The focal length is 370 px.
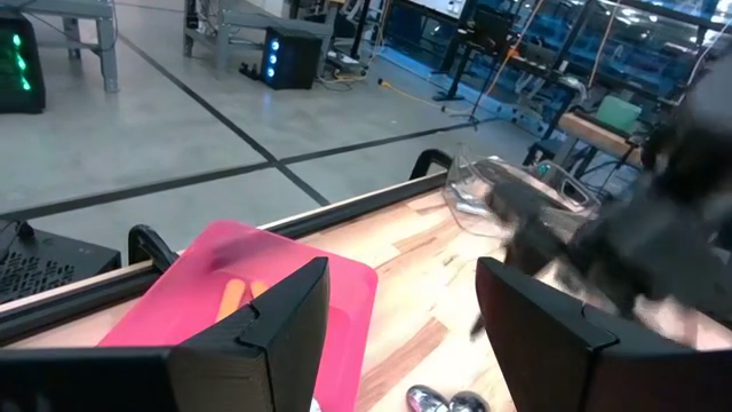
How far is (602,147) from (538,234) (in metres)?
1.92

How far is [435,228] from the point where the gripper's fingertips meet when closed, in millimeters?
539

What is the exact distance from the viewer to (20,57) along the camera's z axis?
1893mm

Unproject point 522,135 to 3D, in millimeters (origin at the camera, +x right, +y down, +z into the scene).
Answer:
(1779, -861, 4305)

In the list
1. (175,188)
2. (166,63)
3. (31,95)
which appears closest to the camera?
(175,188)

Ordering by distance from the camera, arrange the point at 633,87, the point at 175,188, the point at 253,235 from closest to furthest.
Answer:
the point at 253,235 < the point at 175,188 < the point at 633,87

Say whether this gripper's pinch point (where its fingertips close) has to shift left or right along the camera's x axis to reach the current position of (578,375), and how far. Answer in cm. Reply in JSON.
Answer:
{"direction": "right", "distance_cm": 2.6}

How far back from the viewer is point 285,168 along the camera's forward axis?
225.7cm

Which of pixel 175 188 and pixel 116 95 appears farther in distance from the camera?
pixel 116 95

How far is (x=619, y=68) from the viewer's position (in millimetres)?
3716

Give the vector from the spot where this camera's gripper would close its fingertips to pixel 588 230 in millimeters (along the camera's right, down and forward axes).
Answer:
(135, -5, 134)

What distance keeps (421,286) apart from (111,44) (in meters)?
2.73

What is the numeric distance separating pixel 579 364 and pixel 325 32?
3794mm

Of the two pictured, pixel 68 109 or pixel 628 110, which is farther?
pixel 68 109

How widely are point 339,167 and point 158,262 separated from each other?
2.13m

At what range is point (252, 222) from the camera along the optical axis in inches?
69.52

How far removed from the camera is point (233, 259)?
412 millimetres

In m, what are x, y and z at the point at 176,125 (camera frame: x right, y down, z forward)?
(-1.211, -0.528, 2.310)

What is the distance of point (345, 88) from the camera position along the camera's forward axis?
3970mm

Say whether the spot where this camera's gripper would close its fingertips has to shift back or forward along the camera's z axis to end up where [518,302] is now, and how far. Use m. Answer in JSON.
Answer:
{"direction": "back", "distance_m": 0.028}

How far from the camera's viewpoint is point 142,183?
1.76 metres

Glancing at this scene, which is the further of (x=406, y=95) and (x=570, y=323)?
(x=406, y=95)

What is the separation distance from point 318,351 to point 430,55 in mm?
5137

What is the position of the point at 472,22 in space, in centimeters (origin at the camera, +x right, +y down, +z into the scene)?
(99.4, -180.0, 354.1)

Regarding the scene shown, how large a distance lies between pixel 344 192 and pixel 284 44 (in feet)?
5.24

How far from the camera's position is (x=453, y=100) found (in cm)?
462.6

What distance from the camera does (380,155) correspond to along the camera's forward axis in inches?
111.52
